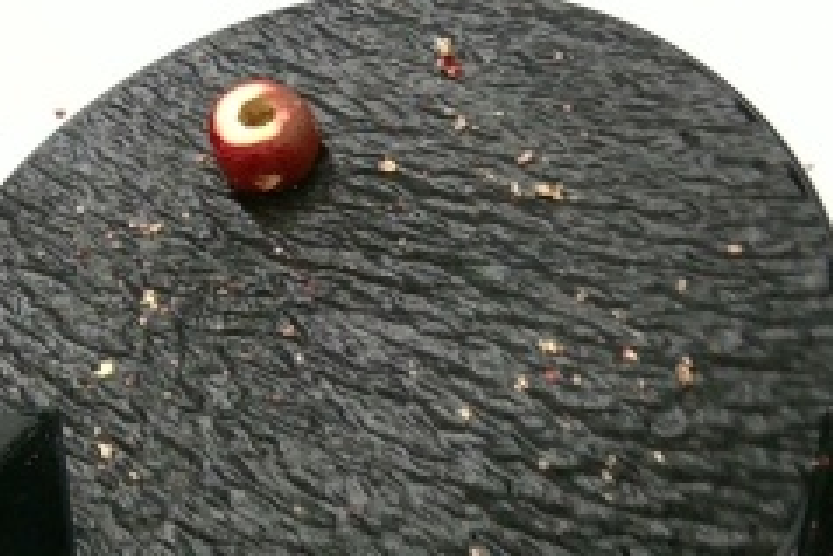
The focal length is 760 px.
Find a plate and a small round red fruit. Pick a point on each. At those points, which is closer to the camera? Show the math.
Plate: pixel (442, 386), depth ≈ 16.7 cm
Small round red fruit: pixel (264, 124), depth ≈ 19.6 cm
Comparison: 16.7 < 19.6
Closer to the camera: plate
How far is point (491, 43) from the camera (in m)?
0.21
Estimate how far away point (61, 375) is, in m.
0.19
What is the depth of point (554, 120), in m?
0.19
